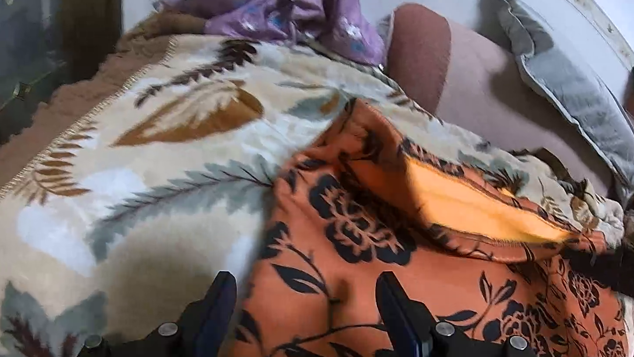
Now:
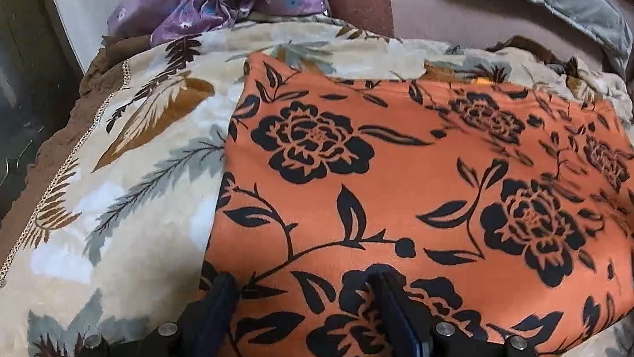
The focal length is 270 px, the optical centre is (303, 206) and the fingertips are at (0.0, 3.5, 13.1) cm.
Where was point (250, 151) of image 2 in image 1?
[305, 211]
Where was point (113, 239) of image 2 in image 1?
[125, 239]
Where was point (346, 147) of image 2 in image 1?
[394, 235]
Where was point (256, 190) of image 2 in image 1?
[311, 257]
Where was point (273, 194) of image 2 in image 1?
[322, 264]
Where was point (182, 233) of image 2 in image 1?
[212, 266]
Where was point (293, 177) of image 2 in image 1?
[342, 252]
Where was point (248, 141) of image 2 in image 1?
[305, 198]
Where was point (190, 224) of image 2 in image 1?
[223, 259]
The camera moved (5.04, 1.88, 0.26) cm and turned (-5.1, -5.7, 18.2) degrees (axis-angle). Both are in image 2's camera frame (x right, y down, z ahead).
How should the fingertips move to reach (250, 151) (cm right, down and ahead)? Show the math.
In image 1: (305, 211)
Lens distortion: small
Without the rotation = (305, 211) rotated by (5.1, 5.7, -18.2) degrees = (329, 182)
Shift in x = 329 - 250 = 79 px
Pixels from centre = 329 - 303 = 26 px
Depth = (focal length · move right - pixels from centre · move ahead) / shift = (270 · 5.04 - 26 · 0.26) / 79 = (1360.8 - 6.76) / 79 = 1354.04 / 79 = 17.1 cm
Right of the camera ≈ -3.5 cm
Down from the camera ≈ -3.6 cm
From the fingertips = (right, down, depth) - fingertips = (-3.5, -3.6, 17.1) - (0.0, 3.5, 13.1) = (-3.5, -7.1, 4.0) cm
Is that point where the fingertips would close? no
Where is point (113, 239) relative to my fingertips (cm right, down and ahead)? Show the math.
In image 1: (125, 239)
Lens distortion: too large to triangulate
Depth by eye ≈ 17.1 cm
Right of the camera ≈ -14.8 cm
Down from the camera ≈ 2.5 cm
From the fingertips = (right, down, depth) - fingertips = (-14.8, 2.5, 17.1) - (0.0, 3.5, 13.1) = (-14.8, -1.0, 4.0) cm
Is that point where the fingertips would close? no
